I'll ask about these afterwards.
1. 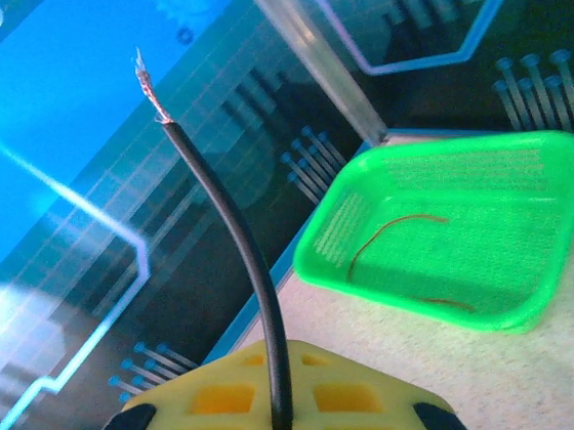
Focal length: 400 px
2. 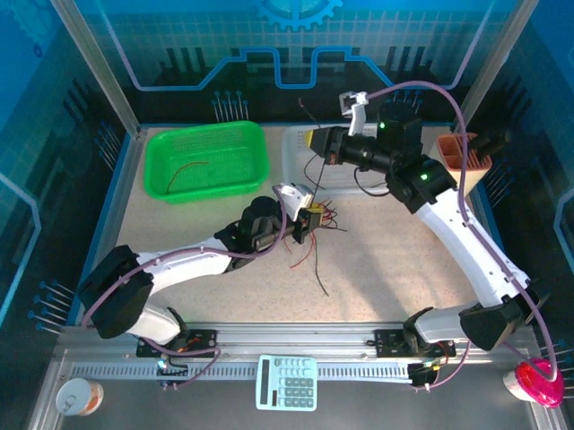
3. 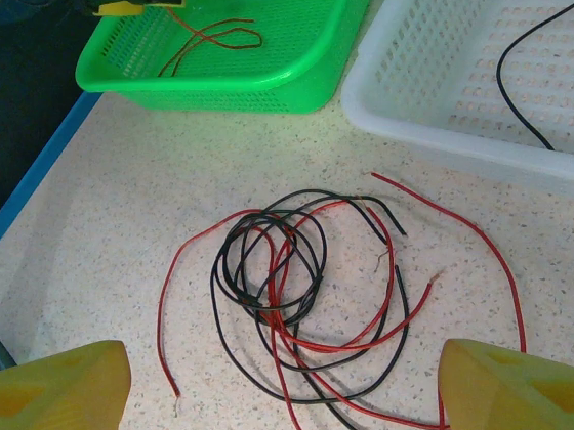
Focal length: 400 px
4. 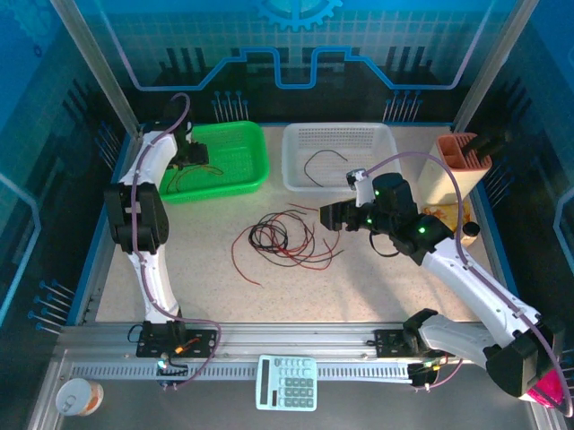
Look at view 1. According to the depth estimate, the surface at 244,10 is 72.4 cm from the camera.
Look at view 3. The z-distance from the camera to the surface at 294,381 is 32.3 cm.
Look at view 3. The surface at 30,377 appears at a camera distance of 7.2 cm.
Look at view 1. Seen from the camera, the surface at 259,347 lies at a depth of 8.5 cm.
